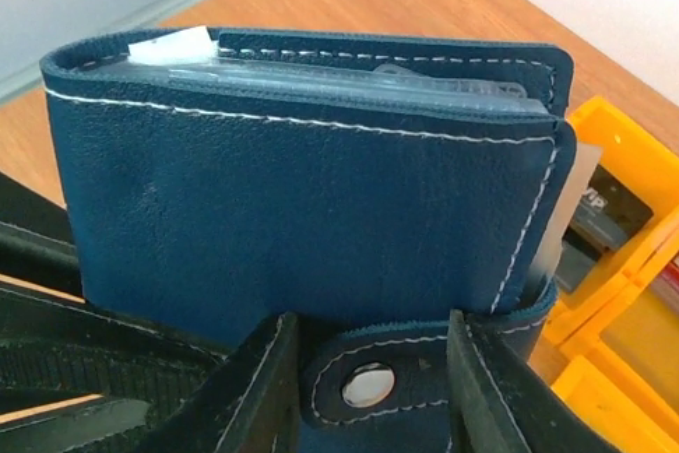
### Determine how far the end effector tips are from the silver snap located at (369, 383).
0.7 centimetres

